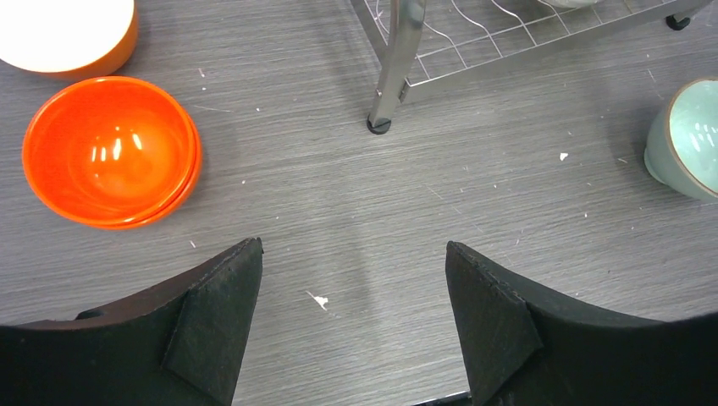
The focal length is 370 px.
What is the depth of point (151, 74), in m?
0.35
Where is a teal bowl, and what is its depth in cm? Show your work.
Position in the image: (676, 122)
Opposite edges: (681, 88), (681, 192)
Apparent span = 192 − 88 = 104 px
Real span ≈ 9.3 cm
Depth = focal length × real span ÷ apparent span = 370 × 9.3 ÷ 104 = 33.1 cm
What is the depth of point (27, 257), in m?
0.30
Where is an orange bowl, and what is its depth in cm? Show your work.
Position in the image: (111, 143)
Opposite edges: (110, 77), (110, 224)
Apparent span = 224 − 77 = 147 px
Real span ≈ 10.8 cm
Depth = focal length × real span ÷ apparent span = 370 × 10.8 ÷ 147 = 27.2 cm
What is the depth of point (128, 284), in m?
0.30
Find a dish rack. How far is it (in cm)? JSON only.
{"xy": [460, 41], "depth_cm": 38.6}
